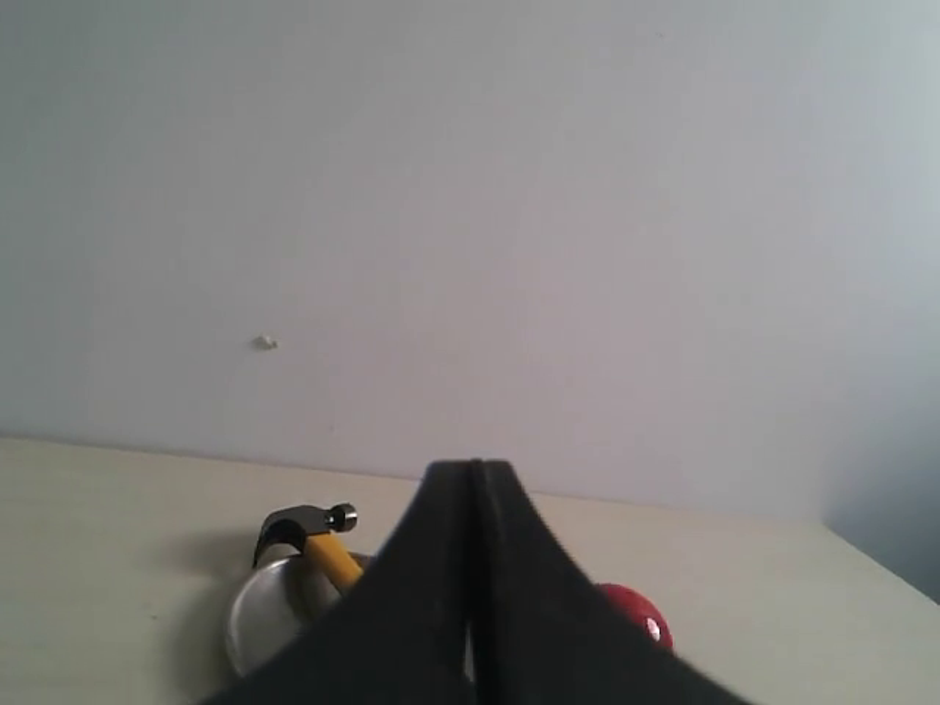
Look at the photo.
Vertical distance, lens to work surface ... 13.2 inches
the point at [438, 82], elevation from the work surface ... 15.8 inches
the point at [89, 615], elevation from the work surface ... 0.0 inches
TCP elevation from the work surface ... 11.2 inches
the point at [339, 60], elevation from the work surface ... 15.4 inches
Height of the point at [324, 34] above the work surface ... 15.9 inches
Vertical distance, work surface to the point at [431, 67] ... 16.2 inches
